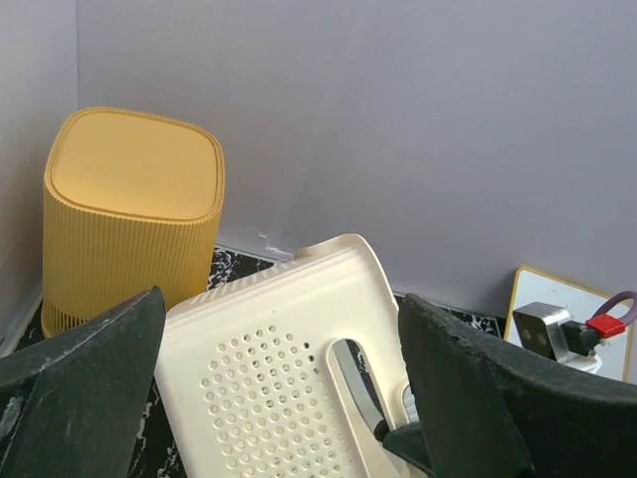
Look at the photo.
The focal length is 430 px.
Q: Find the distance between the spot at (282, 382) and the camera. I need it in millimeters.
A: approx. 314 mm
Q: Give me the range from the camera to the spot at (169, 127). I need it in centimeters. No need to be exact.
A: approx. 57 cm
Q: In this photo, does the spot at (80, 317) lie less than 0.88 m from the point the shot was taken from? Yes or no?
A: yes
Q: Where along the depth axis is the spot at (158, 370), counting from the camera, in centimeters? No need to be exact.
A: approx. 31 cm
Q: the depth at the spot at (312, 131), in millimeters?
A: approx. 725 mm
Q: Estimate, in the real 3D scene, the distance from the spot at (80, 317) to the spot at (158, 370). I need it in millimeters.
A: approx. 326 mm
